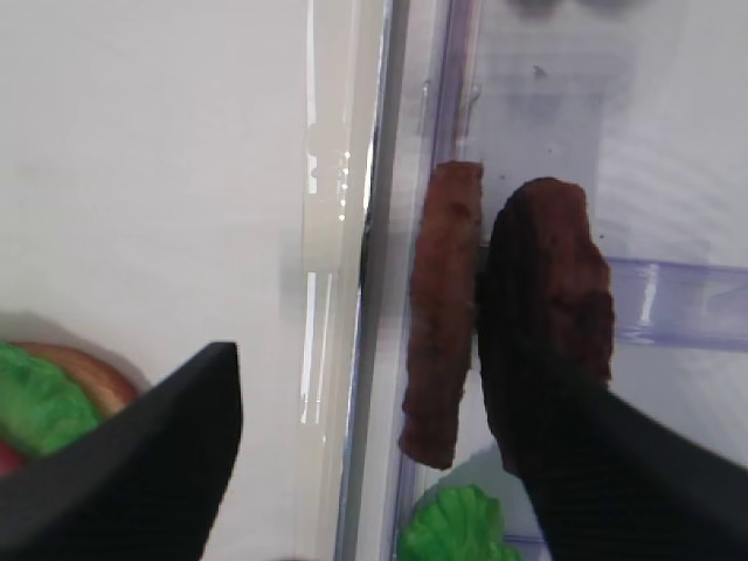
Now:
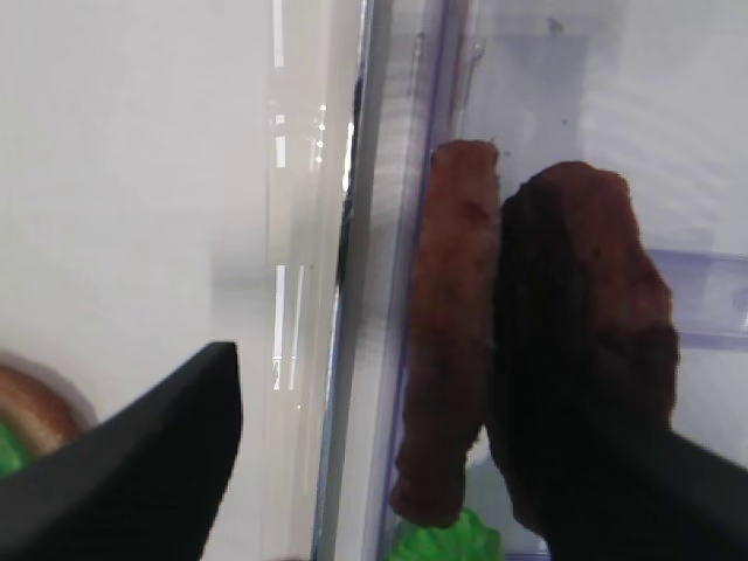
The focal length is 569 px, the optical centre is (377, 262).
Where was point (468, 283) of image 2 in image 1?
[453, 261]
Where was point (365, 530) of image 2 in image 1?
[384, 508]
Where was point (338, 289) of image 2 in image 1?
[360, 287]
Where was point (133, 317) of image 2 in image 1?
[191, 313]
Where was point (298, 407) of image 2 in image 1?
[326, 393]
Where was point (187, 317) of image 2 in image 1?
[235, 313]
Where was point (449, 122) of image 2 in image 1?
[452, 150]
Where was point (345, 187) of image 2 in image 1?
[365, 205]
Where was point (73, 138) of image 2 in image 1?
[149, 166]
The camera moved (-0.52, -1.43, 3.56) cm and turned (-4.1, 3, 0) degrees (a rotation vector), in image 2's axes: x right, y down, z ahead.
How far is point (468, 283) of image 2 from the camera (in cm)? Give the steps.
Same point in image 1: (453, 261)
Lens distortion: small
With the camera's turn undone = (453, 261) rotated by (4.1, -3, 0) degrees = (423, 220)
Shift in y = 220 - 283 = -63 px
Pixels from centre = 220 - 262 = -42 px
Depth = (focal length * move down - pixels from centre * move ahead) / shift = (569 * (-1.43) - (-42) * 3.56) / (-63) = (-813.67 - (-149.52)) / (-63) = -664.15 / (-63) = 10.5 cm
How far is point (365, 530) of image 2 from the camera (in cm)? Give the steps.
Same point in image 1: (384, 508)
Lens distortion: small
With the camera's turn undone = (384, 508) rotated by (4.1, -3, 0) degrees = (354, 461)
Shift in y = 461 - 530 = -69 px
Pixels from centre = 461 - 262 = 199 px
Depth = (focal length * move down - pixels from centre * move ahead) / shift = (569 * (-1.43) - 199 * 3.56) / (-69) = (-813.67 - 708.44) / (-69) = -1522.11 / (-69) = 22.1 cm
